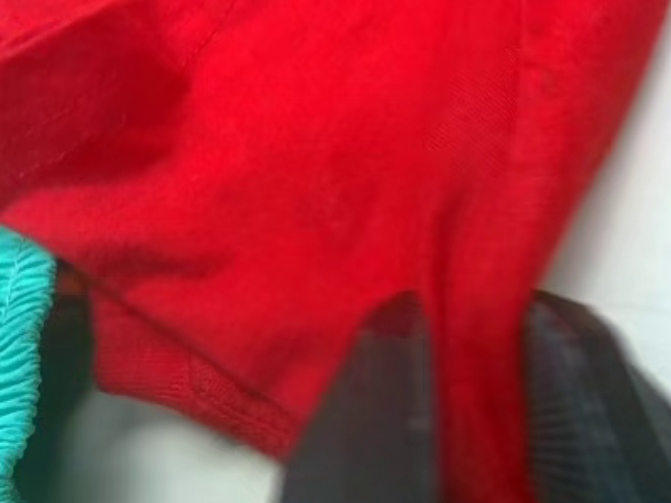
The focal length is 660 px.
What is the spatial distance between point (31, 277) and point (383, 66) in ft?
0.236

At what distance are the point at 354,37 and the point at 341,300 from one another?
0.052 m

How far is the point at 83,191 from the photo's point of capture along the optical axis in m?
0.124

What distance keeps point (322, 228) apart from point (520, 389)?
0.045 meters

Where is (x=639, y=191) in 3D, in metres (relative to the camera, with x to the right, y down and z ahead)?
(0.048, -0.009, 0.100)

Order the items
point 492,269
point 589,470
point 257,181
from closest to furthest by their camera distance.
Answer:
point 589,470 → point 492,269 → point 257,181

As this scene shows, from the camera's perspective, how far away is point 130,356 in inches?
4.68

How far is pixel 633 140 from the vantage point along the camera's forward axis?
10.3 centimetres

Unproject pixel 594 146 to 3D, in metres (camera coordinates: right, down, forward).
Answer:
(0.040, -0.016, 0.098)

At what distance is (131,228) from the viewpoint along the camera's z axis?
0.387ft

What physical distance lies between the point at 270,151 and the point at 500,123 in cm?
4.2

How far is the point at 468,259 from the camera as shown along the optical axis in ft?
0.294

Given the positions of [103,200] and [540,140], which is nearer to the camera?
[540,140]

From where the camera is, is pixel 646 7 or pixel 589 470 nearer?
pixel 589 470

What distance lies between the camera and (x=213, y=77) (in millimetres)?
132

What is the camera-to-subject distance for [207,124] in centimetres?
12.7

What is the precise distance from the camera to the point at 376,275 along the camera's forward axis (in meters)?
0.101

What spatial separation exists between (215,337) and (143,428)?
0.099 feet

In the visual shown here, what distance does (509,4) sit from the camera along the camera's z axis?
4.03 inches

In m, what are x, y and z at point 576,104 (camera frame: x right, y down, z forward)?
(0.036, -0.022, 0.096)

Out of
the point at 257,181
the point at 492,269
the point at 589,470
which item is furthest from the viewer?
the point at 257,181
